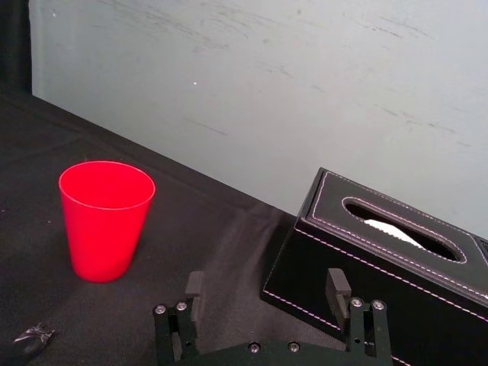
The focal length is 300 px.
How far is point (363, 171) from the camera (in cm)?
65.2
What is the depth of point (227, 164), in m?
0.745
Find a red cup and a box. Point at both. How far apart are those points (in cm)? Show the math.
Red cup: at (107, 196), depth ≈ 25.9 cm
Box: at (431, 282), depth ≈ 21.5 cm
Gap across the image ≈ 26.0 cm
Depth gap = 25.9 - 21.5 = 4.4 cm
Total distance = sqrt(gap across the image^2 + depth gap^2) = sqrt(26.0^2 + 4.4^2) = 26.4 cm
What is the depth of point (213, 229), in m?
0.339
